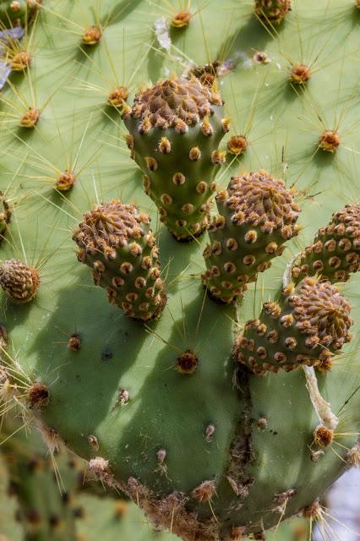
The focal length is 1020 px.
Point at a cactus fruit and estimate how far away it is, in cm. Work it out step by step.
Pixel: (178, 150)
Edge pixels: (173, 77), (185, 239)
Apparent size = √((185 - 173)² + (239 - 77)²) = 162 px
Real size ≈ 4.7 cm
Depth = focal length × real size / apparent size = 1020 × 4.7 / 162 = 29.6 cm
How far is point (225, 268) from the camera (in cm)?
30.7
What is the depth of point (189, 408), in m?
0.324
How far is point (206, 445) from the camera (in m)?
0.320
